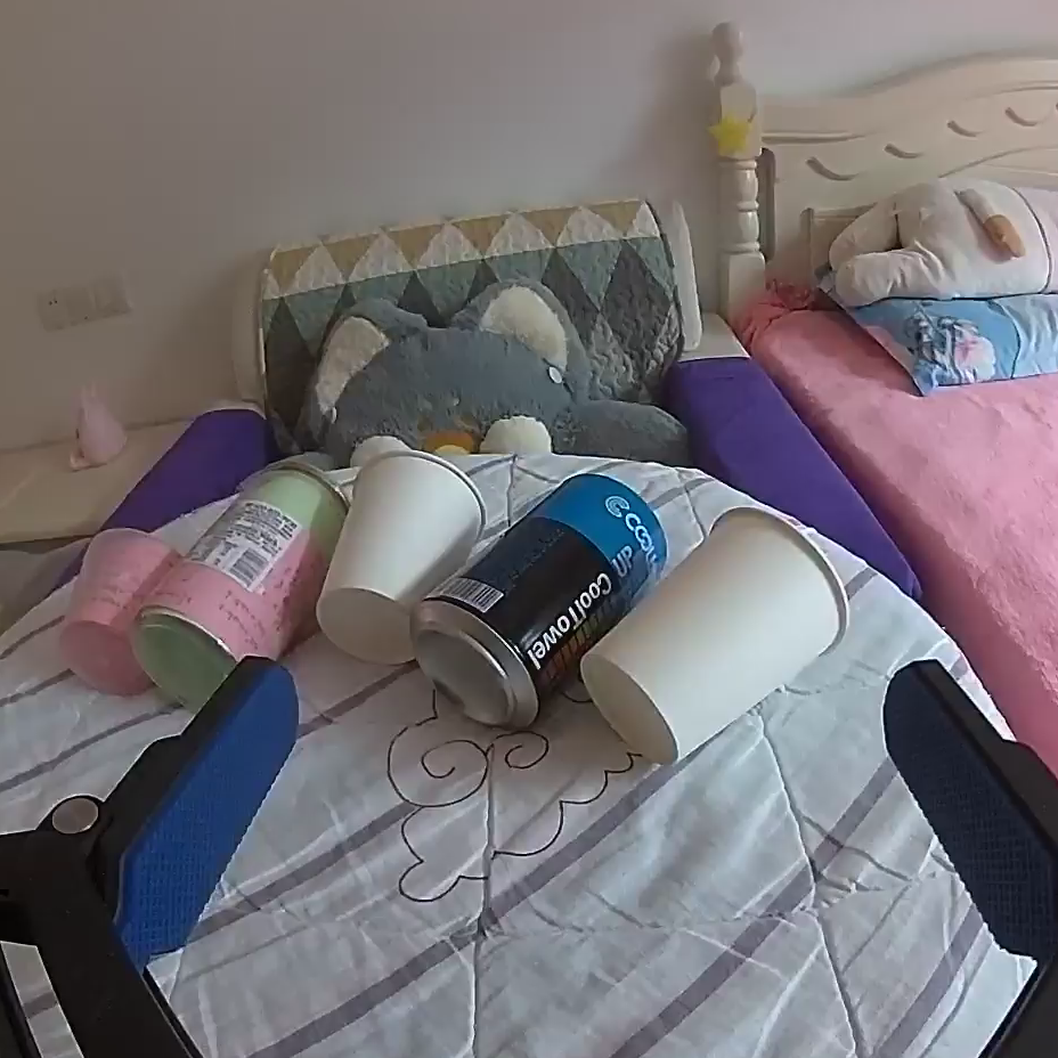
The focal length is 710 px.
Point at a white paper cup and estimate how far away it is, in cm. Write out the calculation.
Position in the image: (755, 603)
Opposite edges: (621, 736), (813, 544)
Apparent size = √((813 − 621)² + (736 − 544)²) = 272 px
Actual size ≈ 10.1 cm
Depth = focal length × actual size ÷ apparent size = 710 × 10.1 ÷ 272 = 26.4 cm
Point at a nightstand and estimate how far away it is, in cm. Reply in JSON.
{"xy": [26, 501], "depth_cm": 104.9}
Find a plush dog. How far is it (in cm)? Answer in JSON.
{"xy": [507, 377], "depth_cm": 92.9}
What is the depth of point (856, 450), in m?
0.78
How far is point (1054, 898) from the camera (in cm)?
5.4
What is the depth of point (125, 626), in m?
0.28
